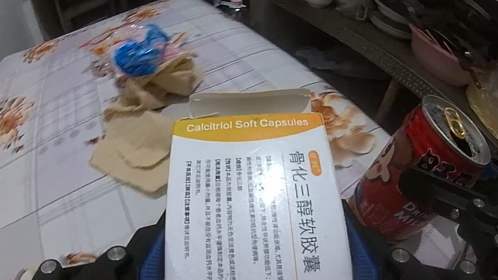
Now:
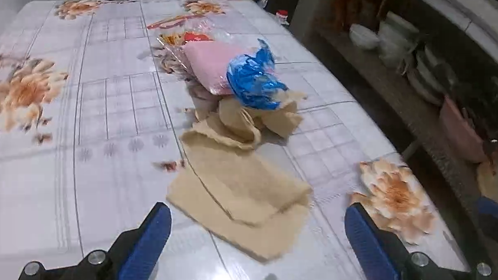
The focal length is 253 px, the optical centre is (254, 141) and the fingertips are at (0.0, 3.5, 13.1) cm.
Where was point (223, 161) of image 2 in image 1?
[126, 124]
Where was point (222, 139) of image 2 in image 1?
[124, 108]
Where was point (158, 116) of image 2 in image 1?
[91, 109]
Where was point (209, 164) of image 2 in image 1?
[118, 130]
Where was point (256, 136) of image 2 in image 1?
[143, 98]
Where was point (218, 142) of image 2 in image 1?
[121, 111]
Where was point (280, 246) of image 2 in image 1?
[164, 179]
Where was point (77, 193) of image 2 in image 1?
[37, 176]
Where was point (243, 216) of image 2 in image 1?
[139, 163]
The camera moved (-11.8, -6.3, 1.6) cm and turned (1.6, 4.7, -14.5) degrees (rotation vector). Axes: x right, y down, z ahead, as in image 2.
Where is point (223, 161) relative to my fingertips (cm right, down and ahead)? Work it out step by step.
Same point in image 1: (126, 124)
Lens distortion: too large to triangulate
Depth: about 21.2 cm
Right of the camera = (x - centre x) * depth / focal length = (223 - 254) * 21.2 / 253 = -2.6 cm
Down from the camera = (y - centre y) * depth / focal length = (161 - 141) * 21.2 / 253 = 1.7 cm
From the fingertips = (right, down, depth) - fingertips = (-2.6, 1.7, 21.2) - (0.0, 3.5, 13.1) = (-2.6, -1.8, 8.1) cm
If I closed now, would that point be between the fingertips? no
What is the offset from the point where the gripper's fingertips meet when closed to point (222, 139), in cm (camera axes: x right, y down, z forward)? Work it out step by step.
Same point in image 1: (124, 108)
Lens distortion: too large to triangulate
Depth: about 21.2 cm
Right of the camera = (x - centre x) * depth / focal length = (222 - 254) * 21.2 / 253 = -2.7 cm
Down from the camera = (y - centre y) * depth / focal length = (139 - 141) * 21.2 / 253 = -0.2 cm
From the fingertips = (right, down, depth) - fingertips = (-2.7, -0.2, 21.2) - (0.0, 3.5, 13.1) = (-2.7, -3.7, 8.1) cm
If I closed now, would that point be between the fingertips? no
